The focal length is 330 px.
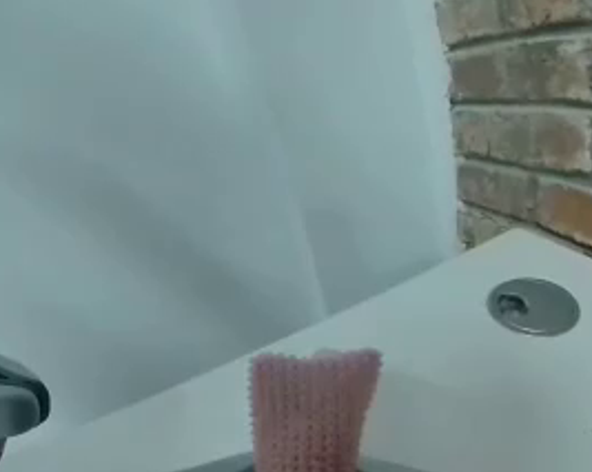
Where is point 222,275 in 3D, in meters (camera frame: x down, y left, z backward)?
(0.047, 0.088, -0.395)

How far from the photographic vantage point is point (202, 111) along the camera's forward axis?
0.323 m

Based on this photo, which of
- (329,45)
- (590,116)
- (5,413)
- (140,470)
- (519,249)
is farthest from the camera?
(329,45)

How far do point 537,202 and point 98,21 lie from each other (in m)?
0.451

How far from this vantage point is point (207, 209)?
360 millimetres

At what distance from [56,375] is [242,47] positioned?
52.9 cm

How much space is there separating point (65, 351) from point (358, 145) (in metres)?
0.497

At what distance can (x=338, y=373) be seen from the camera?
0.245 feet

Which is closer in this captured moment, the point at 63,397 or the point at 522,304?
the point at 522,304

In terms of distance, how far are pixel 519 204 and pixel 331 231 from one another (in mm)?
205

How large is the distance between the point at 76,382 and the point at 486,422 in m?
0.560

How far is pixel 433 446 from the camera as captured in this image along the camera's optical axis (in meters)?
0.143

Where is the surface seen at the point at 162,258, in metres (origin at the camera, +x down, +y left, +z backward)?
(0.024, 0.158, -0.385)

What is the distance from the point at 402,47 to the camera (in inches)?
13.14

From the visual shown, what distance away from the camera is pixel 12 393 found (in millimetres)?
126

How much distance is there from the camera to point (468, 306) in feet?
0.755

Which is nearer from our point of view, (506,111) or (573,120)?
(573,120)

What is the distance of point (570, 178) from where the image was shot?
0.238 metres

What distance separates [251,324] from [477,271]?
28.7 centimetres

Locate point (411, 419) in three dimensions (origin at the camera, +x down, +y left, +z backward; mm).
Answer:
(101, -64, -161)

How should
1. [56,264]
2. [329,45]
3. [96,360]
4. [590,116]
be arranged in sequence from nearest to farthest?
1. [590,116]
2. [329,45]
3. [56,264]
4. [96,360]

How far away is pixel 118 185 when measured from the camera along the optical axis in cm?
34.7

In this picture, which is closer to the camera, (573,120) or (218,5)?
(573,120)
